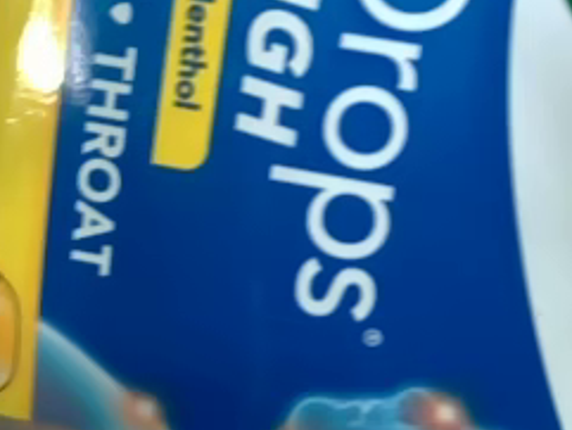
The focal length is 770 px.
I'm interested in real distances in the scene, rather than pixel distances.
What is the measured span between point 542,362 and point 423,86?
1.19 inches

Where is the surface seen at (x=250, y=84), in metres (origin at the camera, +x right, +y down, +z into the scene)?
(-0.003, -0.013, 0.076)

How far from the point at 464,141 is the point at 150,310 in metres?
0.04

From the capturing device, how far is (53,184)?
8.0 centimetres

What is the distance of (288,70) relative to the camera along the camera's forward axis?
0.07 meters

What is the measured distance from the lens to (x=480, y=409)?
0.255 ft

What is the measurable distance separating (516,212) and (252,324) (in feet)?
0.09

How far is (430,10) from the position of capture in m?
0.07

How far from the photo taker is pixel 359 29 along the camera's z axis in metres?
0.07

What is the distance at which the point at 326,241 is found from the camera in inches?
3.04

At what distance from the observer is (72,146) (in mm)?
79

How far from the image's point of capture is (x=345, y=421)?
7.8cm

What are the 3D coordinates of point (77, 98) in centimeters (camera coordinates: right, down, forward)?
(-2.1, -1.2, 7.9)

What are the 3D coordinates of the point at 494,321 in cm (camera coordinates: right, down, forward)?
(2.1, 1.1, 7.7)

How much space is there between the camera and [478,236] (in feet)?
0.25

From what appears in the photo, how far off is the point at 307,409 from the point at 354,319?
0.035ft
